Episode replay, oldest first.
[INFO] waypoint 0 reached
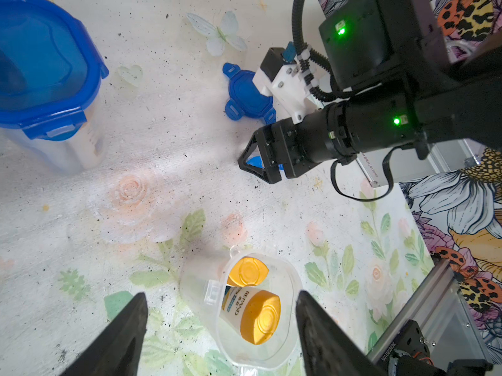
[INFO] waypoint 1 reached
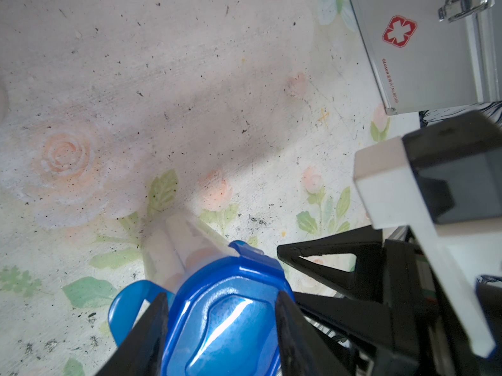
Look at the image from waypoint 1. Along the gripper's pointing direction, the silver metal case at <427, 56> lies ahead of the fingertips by 27.3 cm.
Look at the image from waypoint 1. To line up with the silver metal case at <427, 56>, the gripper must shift right.
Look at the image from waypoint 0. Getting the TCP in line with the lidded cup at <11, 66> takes 12.6 cm to the left and 8.9 cm up.
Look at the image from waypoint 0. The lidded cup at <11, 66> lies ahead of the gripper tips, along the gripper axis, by 8.0 cm.
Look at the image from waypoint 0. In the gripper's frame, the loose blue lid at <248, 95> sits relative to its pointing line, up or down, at 4.8 cm up.
